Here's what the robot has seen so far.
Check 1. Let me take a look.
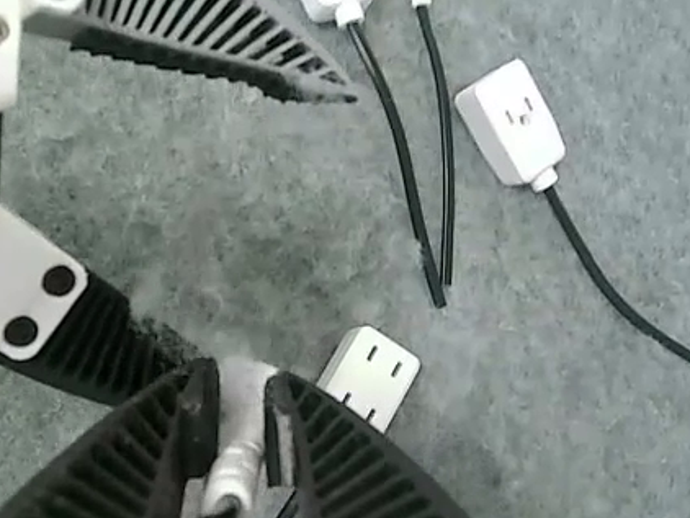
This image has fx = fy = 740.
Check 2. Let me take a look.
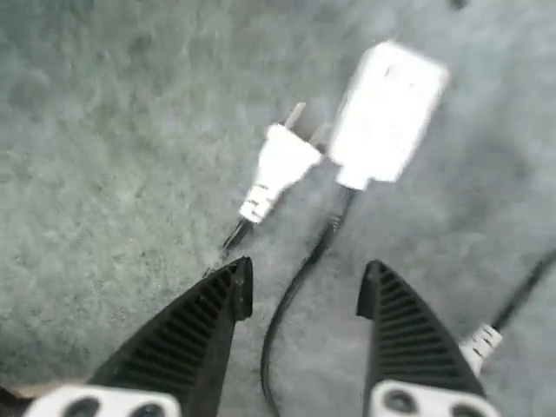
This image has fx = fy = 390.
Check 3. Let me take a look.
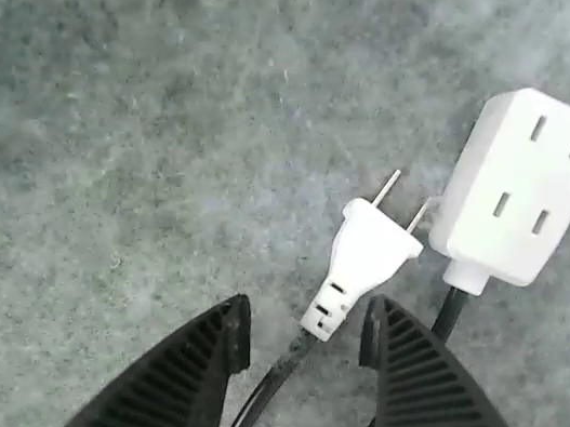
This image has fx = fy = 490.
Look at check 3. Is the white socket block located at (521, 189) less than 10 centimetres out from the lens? no
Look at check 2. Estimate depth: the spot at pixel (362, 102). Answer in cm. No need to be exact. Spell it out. fifteen centimetres
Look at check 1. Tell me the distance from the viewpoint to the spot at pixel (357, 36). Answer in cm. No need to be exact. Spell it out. thirty-two centimetres
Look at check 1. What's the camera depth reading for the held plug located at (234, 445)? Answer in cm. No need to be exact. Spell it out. twelve centimetres
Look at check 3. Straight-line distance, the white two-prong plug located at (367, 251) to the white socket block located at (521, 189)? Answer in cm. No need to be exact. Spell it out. five centimetres
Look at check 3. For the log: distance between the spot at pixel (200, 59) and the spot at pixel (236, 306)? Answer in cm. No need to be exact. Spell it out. seven centimetres
